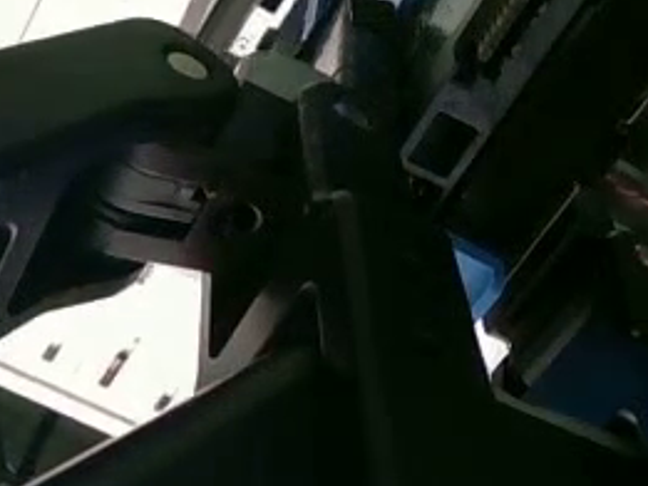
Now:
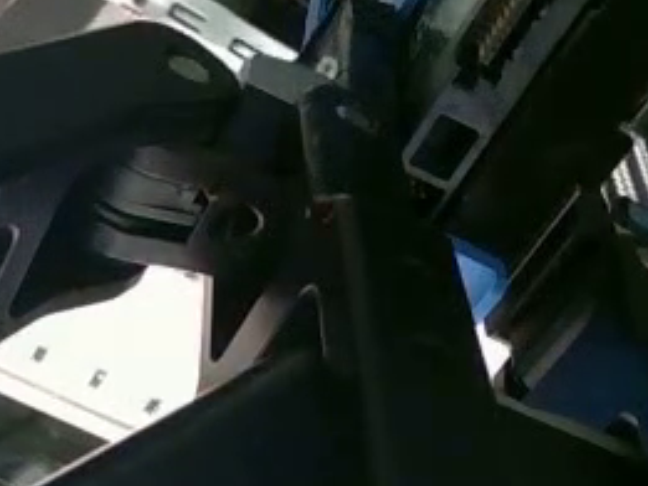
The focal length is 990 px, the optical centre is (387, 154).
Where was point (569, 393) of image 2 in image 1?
on the gripper
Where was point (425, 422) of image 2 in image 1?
on the gripper
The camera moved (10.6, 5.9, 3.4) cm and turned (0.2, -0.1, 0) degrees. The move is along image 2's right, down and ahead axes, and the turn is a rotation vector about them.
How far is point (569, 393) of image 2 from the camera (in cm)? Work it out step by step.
Same point in image 1: it moves with the camera, so can't triangulate
Estimated depth ≈ 11.4 cm
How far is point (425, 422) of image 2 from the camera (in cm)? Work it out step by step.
Same point in image 1: it moves with the camera, so can't triangulate
Estimated depth ≈ 7.3 cm
